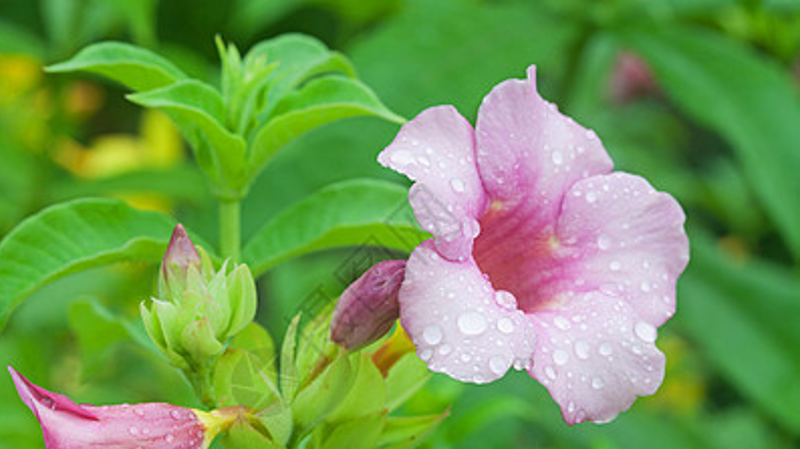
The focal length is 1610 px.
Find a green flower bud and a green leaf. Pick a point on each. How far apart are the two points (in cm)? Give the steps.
Green flower bud: pixel (198, 307), depth ≈ 29.6 cm
Green leaf: pixel (65, 250), depth ≈ 31.9 cm
Difference across the image ≈ 3.1 cm
Depth difference = 31.9 - 29.6 = 2.3 cm
Straight-line distance = √(difference across the image² + depth difference²) = √(3.1² + 2.3²) = 3.9 cm
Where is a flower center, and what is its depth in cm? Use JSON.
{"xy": [520, 256], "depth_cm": 31.9}
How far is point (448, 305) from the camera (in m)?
0.277
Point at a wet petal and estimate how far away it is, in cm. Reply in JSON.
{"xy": [532, 150], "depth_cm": 30.7}
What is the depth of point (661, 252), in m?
0.304
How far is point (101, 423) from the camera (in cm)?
27.6
